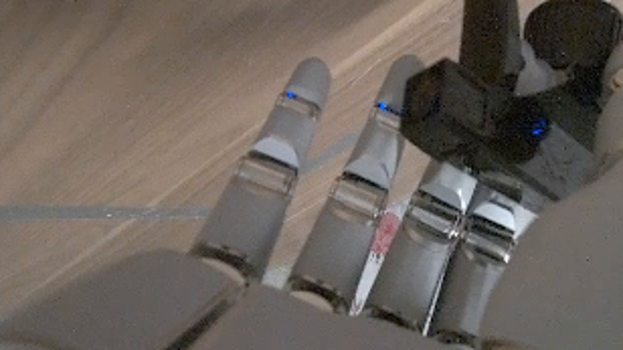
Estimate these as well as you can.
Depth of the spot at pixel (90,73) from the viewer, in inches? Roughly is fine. Somewhere near 8 in.
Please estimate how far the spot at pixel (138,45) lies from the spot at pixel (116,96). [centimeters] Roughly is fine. Estimated: 3 cm.
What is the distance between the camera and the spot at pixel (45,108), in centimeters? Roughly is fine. I'd estimate 23 cm.
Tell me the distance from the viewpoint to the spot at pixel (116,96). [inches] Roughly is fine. The depth is 9 in.
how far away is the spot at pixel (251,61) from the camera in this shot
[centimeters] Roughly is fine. Around 24 cm.
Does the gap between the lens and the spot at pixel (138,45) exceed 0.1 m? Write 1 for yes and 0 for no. 1
